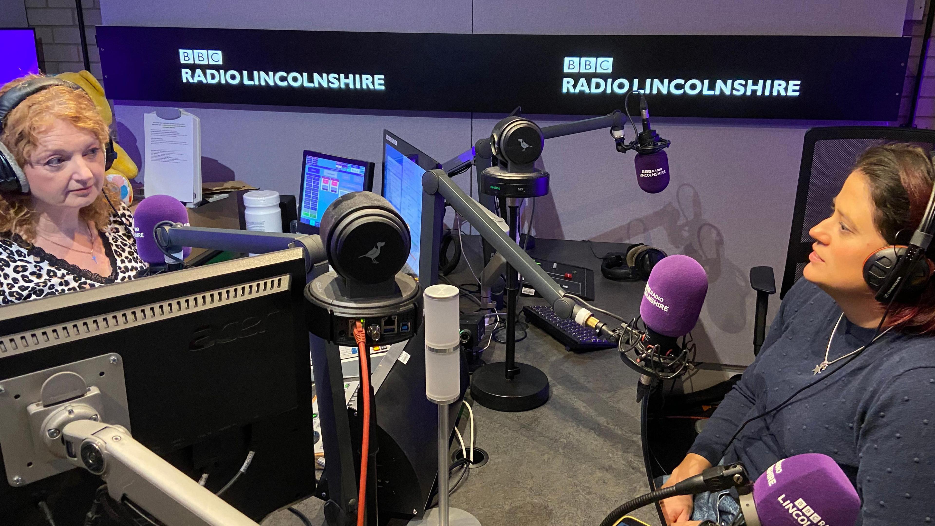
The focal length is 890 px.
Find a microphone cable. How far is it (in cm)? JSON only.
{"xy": [819, 379], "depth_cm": 138.7}
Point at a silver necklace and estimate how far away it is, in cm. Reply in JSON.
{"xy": [828, 347], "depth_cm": 143.0}
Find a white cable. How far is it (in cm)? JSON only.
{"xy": [463, 251], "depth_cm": 232.7}
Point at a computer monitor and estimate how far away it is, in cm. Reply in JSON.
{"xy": [405, 188], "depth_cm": 196.1}
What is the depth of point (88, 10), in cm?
294.7
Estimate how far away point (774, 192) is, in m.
2.445
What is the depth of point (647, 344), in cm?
118.1
